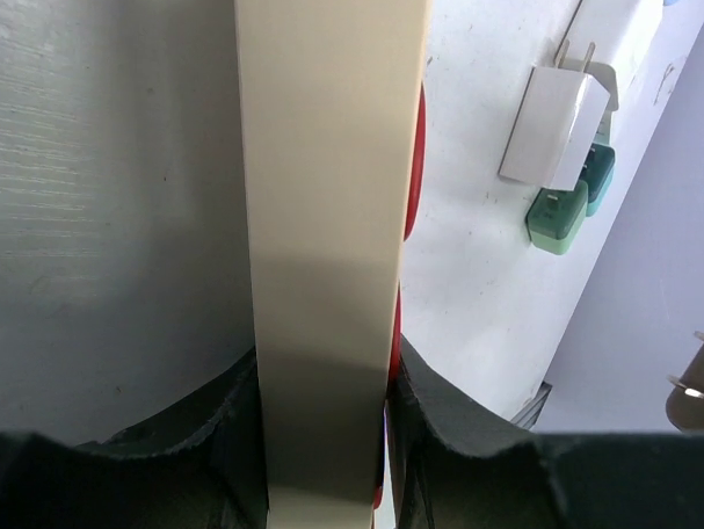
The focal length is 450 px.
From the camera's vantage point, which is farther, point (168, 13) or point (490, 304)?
point (490, 304)

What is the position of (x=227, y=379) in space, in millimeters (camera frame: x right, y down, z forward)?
(-28, 26, 101)

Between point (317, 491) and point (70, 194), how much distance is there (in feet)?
0.286

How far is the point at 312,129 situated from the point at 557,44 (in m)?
0.206

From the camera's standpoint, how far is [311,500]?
113 mm

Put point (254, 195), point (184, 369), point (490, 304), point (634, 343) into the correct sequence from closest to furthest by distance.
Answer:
point (254, 195)
point (184, 369)
point (490, 304)
point (634, 343)

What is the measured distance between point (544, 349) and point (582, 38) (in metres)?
0.455

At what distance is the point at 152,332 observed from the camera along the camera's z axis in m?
0.114

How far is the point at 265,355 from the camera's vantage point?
9.4 centimetres

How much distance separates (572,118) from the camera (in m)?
0.215

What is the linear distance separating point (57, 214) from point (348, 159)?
0.058 meters

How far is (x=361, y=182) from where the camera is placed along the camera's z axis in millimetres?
78

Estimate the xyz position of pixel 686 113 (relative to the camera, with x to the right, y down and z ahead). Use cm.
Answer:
(45.1, -20.4, 59.5)

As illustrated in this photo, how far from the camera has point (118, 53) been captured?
83 millimetres

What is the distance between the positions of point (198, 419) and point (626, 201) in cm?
71.2

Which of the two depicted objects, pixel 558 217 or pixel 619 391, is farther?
pixel 619 391

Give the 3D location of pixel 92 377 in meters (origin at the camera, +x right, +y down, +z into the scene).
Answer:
(-0.061, 0.027, 0.106)

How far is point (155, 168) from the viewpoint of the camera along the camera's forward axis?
0.098 meters

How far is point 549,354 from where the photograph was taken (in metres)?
0.637

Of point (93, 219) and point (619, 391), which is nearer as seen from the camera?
point (93, 219)

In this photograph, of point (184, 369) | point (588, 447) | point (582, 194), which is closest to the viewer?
point (588, 447)

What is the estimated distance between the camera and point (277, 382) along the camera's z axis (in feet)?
0.319

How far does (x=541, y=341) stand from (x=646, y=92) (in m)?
0.294
